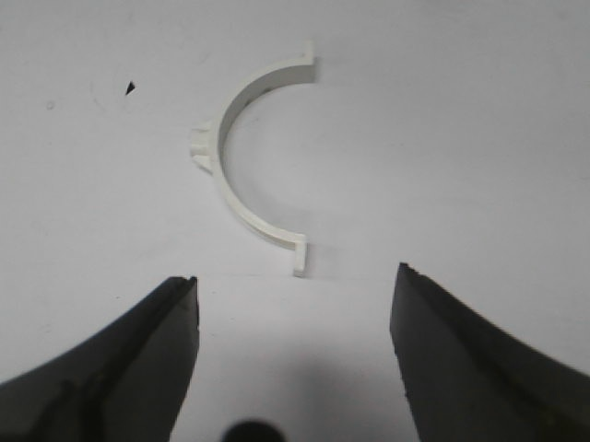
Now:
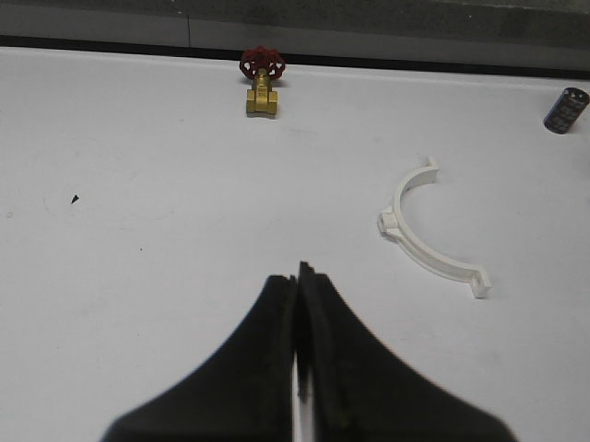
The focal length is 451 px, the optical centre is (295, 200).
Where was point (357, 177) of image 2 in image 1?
[530, 79]
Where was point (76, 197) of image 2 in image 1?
[132, 86]
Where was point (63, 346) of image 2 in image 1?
[122, 297]
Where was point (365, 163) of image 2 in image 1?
[545, 56]
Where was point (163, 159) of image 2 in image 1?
[248, 30]
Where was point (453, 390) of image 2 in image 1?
out of view
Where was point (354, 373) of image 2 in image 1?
on the gripper
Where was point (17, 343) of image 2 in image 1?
[69, 286]
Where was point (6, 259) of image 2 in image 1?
[51, 168]
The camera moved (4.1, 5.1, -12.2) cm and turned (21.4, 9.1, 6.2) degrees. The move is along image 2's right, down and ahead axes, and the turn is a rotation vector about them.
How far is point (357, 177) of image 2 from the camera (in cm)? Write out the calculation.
Same point in image 1: (530, 79)
Lens distortion: small
With the camera's turn undone = (530, 79) rotated by (-21.4, -9.1, -6.2) degrees = (434, 234)
Shift in x = 434 - 357 = 77 px
Pixels from centre = 434 - 295 = 139 px
Depth = (focal length · move right - pixels from centre · move ahead) / shift = (451 · 4.1 - 139 · (-12.2)) / 77 = (1849.1 - (-1695.8)) / 77 = 3544.9 / 77 = 46.0 cm
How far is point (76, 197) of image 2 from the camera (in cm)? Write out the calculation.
Same point in image 1: (132, 86)
Lens distortion: small
With the camera's turn undone = (132, 86) rotated by (-21.4, -9.1, -6.2) degrees = (45, 278)
Shift in y = 278 - 197 = 81 px
Pixels from centre = 278 - 200 = 78 px
Depth = (focal length · move down - pixels from centre · move ahead) / shift = (451 · 5.1 - 78 · (-12.2)) / 81 = (2300.1 - (-951.6)) / 81 = 3251.7 / 81 = 40.1 cm
